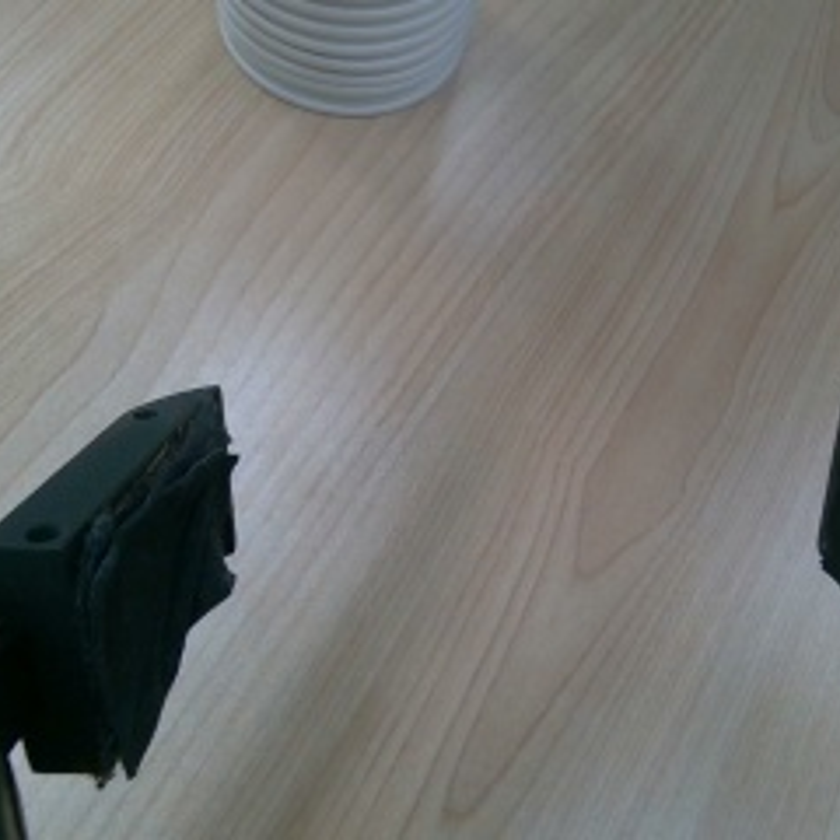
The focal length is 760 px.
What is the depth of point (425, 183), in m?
0.208
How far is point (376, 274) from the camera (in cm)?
19.6
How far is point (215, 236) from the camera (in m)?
0.193
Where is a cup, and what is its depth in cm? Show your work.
Position in the image: (351, 57)
Endpoints: (236, 57), (460, 57)
Apparent size = 460 - 236 = 224 px
True size ~ 6.1 cm
Depth = focal length * true size / apparent size = 760 * 6.1 / 224 = 20.7 cm
